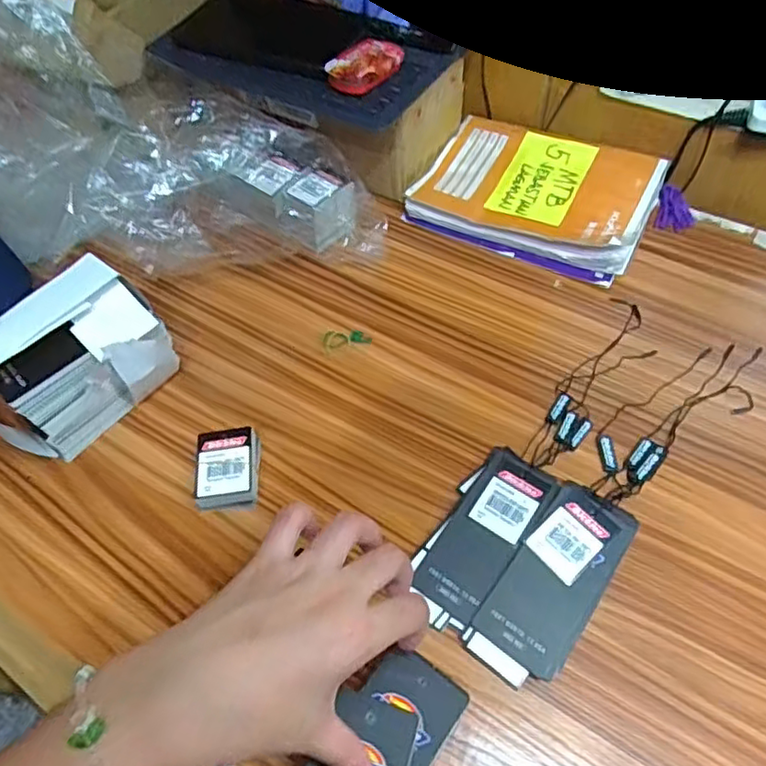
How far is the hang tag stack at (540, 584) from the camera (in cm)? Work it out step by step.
Opposite edges: (609, 501), (497, 674)
Actual size: about 12.5 cm
Apparent size = sqrt((609 - 497)^2 + (674 - 501)^2) = 206 px
Focal length: about 620 px
Distance from the camera = focal length * actual size / apparent size = 620 * 12.5 / 206 = 37.6 cm
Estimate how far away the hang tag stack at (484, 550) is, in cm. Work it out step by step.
Opposite edges: (537, 469), (431, 626)
Actual size: about 12.1 cm
Apparent size = sqrt((537 - 431)^2 + (626 - 469)^2) = 189 px
Distance from the camera = focal length * actual size / apparent size = 620 * 12.1 / 189 = 39.7 cm
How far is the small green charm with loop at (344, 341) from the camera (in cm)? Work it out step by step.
Opposite edges: (322, 345), (370, 336)
Actual size: about 4.0 cm
Apparent size = sqrt((370 - 322)^2 + (345 - 336)^2) = 49 px
Distance from the camera = focal length * actual size / apparent size = 620 * 4.0 / 49 = 50.6 cm
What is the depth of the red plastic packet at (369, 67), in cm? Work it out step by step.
Opposite edges: (333, 88), (397, 44)
Actual size: about 6.6 cm
Apparent size = sqrt((397 - 333)^2 + (88 - 44)^2) = 78 px
Distance from the camera = focal length * actual size / apparent size = 620 * 6.6 / 78 = 52.5 cm
